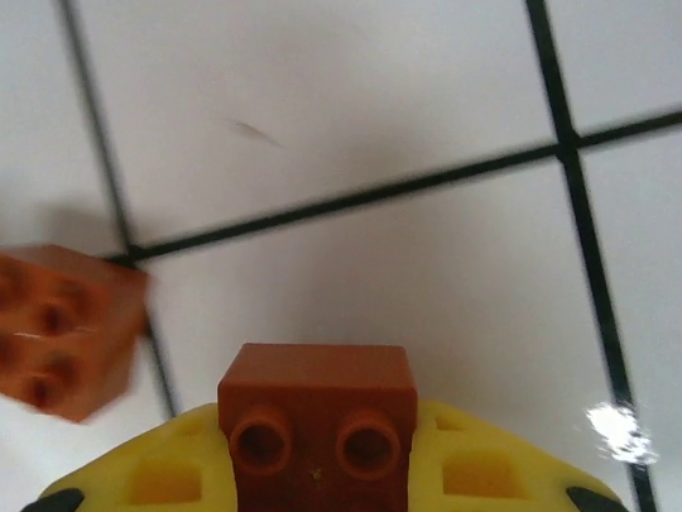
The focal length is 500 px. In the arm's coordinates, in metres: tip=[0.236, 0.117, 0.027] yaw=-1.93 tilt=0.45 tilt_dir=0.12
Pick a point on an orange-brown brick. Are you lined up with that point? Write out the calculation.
Orange-brown brick: at (318, 422)
Spot straight below the gripper: (318, 434)
Error right in the picture ≈ 0.004 m
Error up in the picture ≈ 0.010 m
Picture right, in the arm's axes = (cos(yaw), sin(yaw)) = (cos(-1.93), sin(-1.93)) = (-0.352, -0.936)
Picture up, in the arm's axes = (-sin(yaw), cos(yaw)) = (0.936, -0.352)
Move = error right × picture right + error up × picture up = 0.004 × (-0.352, -0.936) + 0.010 × (0.936, -0.352) = (0.008, -0.007) m
Goal = tip + move = (0.236, 0.117) + (0.008, -0.007) = (0.244, 0.110) m
Length of the move = √(0.008² + (-0.007)²) = 0.011 m
Lined up (within 0.02 m)? 0.011 < 0.02, so yes
